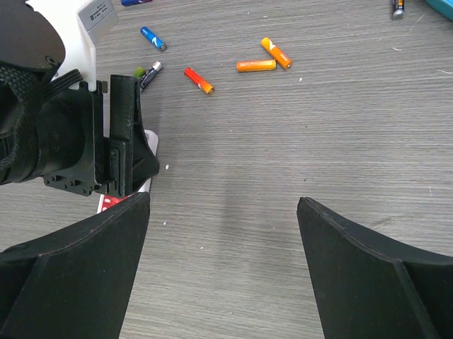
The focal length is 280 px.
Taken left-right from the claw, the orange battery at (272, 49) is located 5.0cm to the right.
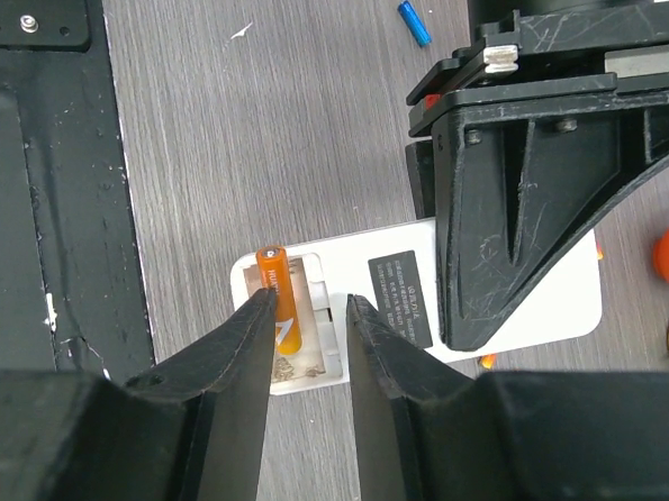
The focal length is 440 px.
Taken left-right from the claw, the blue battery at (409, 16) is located 8.5cm to the right.
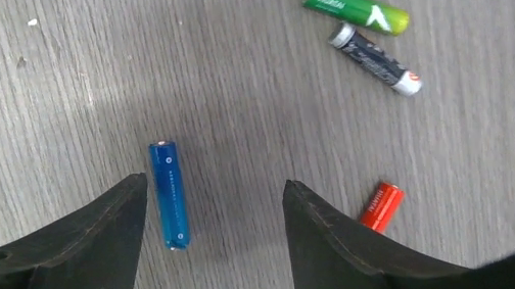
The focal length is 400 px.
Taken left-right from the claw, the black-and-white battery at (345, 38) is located 5.1cm to the right.
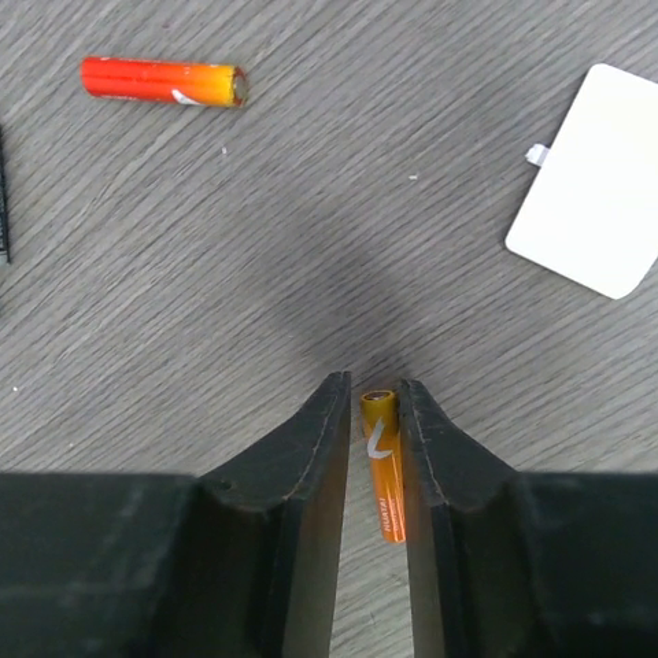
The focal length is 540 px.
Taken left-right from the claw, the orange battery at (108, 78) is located 6.9cm to the left.
